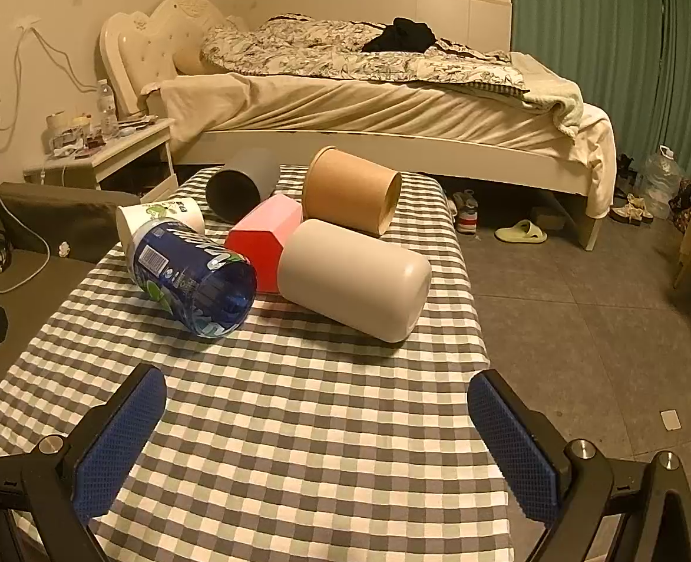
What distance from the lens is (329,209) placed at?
1.249 ft

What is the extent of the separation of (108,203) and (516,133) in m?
1.301

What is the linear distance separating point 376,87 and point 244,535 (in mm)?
1276

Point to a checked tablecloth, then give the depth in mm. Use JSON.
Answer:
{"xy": [307, 428], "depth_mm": 215}

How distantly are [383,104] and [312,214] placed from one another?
95.2 centimetres

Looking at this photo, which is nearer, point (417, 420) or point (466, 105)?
point (417, 420)

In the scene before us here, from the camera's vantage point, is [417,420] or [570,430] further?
[570,430]

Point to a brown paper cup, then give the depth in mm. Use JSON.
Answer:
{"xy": [351, 198], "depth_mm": 363}

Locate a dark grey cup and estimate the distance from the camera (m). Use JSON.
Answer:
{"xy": [240, 183], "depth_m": 0.392}

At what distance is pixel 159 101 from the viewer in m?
1.212

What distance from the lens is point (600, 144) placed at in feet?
3.558

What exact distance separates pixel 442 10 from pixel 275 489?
2863mm

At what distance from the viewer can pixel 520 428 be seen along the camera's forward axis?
0.256 ft

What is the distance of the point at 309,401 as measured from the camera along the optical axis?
0.231 metres

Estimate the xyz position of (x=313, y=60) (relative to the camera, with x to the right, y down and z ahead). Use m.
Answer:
(-0.114, -0.879, 1.259)

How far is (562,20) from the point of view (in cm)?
187.5

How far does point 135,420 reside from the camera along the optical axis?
81 mm

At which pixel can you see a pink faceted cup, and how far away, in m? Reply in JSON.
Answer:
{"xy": [266, 239], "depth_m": 0.287}

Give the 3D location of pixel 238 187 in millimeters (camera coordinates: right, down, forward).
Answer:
(-121, -107, 394)

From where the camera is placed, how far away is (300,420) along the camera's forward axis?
21.9cm

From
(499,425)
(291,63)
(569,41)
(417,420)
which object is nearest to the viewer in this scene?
(499,425)

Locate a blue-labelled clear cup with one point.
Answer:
(192, 275)

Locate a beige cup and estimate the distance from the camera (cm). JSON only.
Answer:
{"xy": [354, 281], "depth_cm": 24.8}
